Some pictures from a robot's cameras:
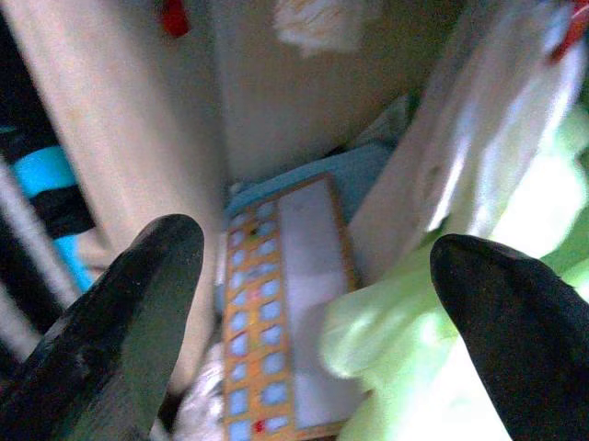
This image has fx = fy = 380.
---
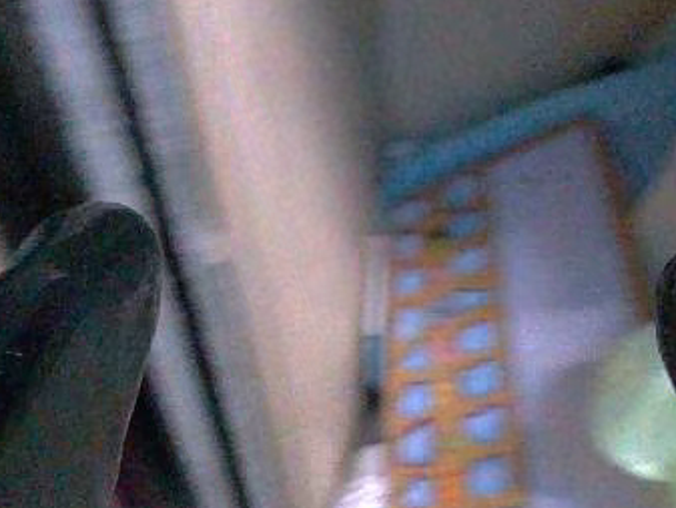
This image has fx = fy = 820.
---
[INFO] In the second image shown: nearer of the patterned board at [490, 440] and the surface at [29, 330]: surface at [29, 330]
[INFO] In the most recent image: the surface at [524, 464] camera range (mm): 529
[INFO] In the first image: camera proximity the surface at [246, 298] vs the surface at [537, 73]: surface at [537, 73]
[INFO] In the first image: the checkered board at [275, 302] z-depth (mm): 536
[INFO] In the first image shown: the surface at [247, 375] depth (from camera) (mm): 494
